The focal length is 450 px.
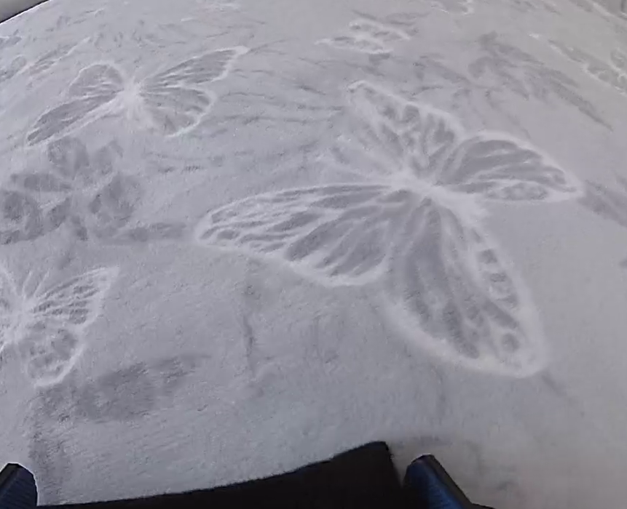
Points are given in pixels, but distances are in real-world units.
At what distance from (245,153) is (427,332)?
4.50 inches

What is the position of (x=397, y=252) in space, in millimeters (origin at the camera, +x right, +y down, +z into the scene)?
(30, -1, 157)

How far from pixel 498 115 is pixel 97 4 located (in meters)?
0.487

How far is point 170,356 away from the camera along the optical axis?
131 millimetres

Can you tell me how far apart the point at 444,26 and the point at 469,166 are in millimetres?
189

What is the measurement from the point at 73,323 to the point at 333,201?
0.108m

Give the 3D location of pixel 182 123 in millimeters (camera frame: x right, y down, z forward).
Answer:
(-65, -71, 222)

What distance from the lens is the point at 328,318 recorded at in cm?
13.9

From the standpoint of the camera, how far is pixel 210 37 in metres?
0.308

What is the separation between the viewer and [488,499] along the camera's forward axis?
0.330 ft

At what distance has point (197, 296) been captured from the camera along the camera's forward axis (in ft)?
0.479

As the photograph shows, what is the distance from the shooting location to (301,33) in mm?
300

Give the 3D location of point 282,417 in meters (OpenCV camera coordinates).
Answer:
(-0.008, 0.045, 0.118)

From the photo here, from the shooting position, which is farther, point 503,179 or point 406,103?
point 406,103

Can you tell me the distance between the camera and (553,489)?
0.101 m

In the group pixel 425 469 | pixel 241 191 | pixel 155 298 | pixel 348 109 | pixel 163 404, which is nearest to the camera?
pixel 425 469

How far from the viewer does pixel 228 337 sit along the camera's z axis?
0.443 ft

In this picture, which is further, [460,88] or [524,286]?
[460,88]

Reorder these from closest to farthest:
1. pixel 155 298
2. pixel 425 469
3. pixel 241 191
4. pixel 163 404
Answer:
pixel 425 469, pixel 163 404, pixel 155 298, pixel 241 191

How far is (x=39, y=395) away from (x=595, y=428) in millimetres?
179

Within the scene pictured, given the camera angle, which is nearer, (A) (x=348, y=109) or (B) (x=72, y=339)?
(B) (x=72, y=339)

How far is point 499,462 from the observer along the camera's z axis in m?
0.107

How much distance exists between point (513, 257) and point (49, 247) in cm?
18.5
